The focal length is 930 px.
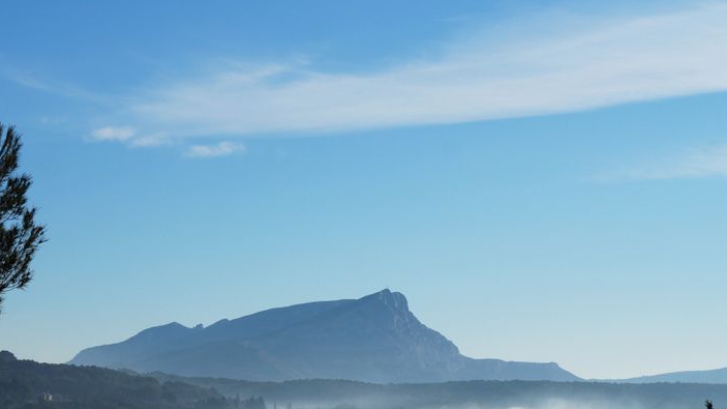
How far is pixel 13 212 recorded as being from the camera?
17348 mm

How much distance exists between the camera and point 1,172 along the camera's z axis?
56.8 feet

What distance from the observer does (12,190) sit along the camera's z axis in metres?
17.4

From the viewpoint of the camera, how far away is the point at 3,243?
17.0 m
